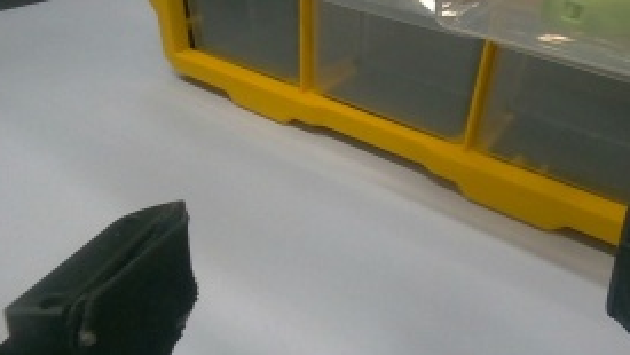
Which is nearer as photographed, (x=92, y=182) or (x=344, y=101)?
(x=92, y=182)

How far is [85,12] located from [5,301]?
412mm

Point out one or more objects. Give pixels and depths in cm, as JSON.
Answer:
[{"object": "organiser", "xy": [347, 53], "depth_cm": 31.3}]

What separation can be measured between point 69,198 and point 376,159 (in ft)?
0.60

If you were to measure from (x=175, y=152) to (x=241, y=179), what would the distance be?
0.06m

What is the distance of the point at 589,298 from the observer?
0.22 meters

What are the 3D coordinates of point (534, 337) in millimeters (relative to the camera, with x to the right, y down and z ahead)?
(96, 70, 207)

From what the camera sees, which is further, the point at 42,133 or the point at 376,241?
the point at 42,133

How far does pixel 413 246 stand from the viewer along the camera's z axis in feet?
0.84

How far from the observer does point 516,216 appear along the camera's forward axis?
27.1cm

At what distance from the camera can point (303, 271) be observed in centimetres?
24.1

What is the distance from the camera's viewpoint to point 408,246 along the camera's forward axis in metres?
0.26

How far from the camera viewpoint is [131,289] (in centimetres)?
7.3

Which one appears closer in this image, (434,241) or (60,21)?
(434,241)

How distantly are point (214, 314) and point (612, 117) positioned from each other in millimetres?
207

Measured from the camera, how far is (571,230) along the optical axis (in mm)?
265

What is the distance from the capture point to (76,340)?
6.2cm

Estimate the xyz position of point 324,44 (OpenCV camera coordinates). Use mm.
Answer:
(7, -84, 321)
